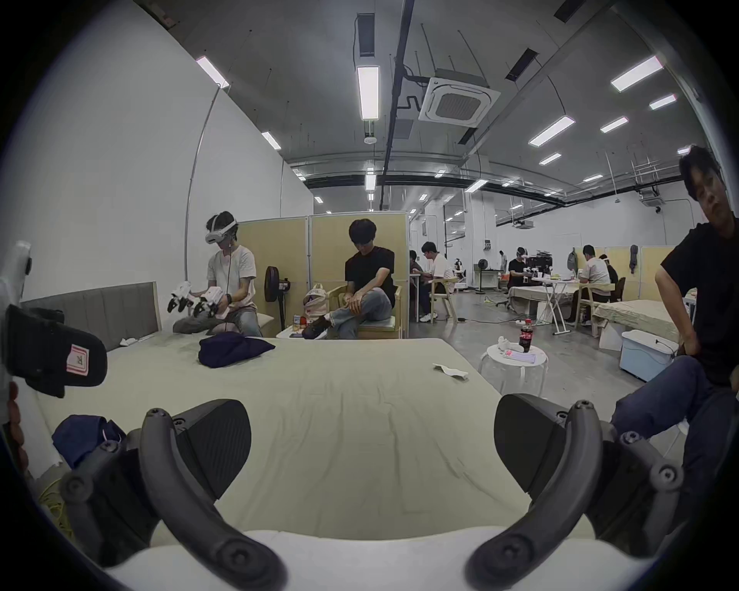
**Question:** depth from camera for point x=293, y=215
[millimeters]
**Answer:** Estimated at 4451 mm.

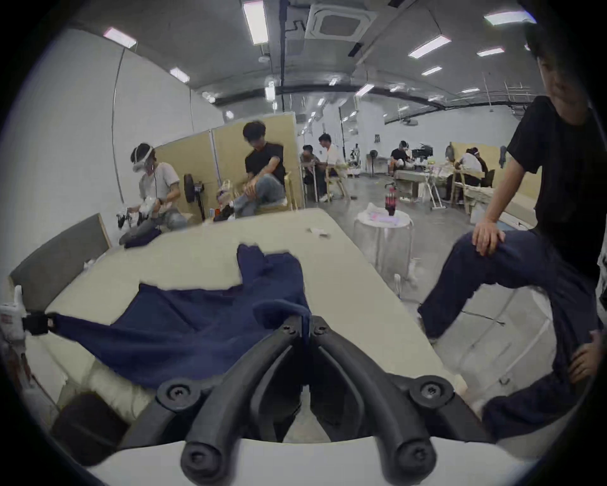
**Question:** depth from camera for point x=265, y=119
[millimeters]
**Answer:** Estimated at 1673 mm.

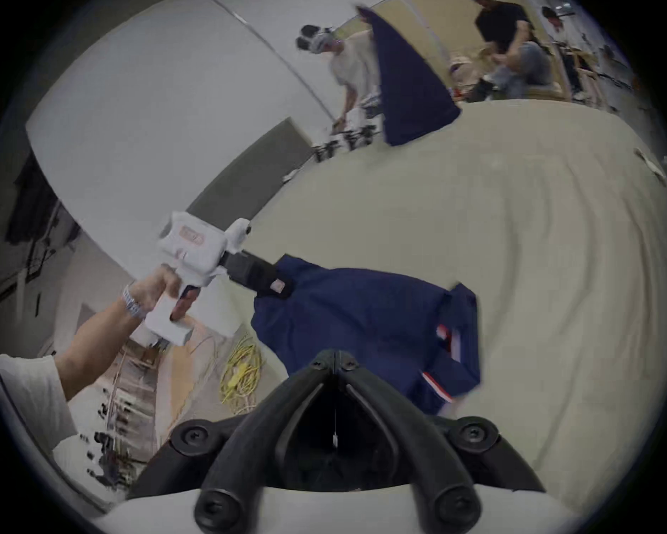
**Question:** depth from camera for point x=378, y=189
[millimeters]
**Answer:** Estimated at 506 mm.

